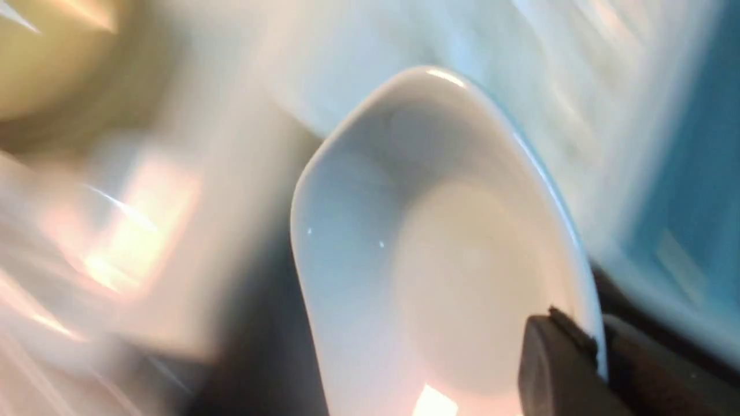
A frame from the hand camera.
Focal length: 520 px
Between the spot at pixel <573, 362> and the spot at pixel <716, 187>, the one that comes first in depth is the spot at pixel <573, 362>.
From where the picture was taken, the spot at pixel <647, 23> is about 36.5 cm away.
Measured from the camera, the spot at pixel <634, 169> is 36.0 cm away.
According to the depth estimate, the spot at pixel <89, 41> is 39.1 cm from the camera.
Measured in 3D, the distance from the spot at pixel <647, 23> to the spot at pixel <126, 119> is 39.3 cm.
